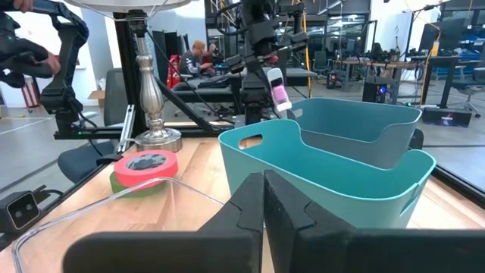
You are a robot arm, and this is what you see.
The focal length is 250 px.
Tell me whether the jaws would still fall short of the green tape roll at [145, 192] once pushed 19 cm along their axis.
Yes.
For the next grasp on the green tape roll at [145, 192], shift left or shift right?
left
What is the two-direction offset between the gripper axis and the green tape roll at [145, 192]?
18.8 cm left, 20.2 cm down.
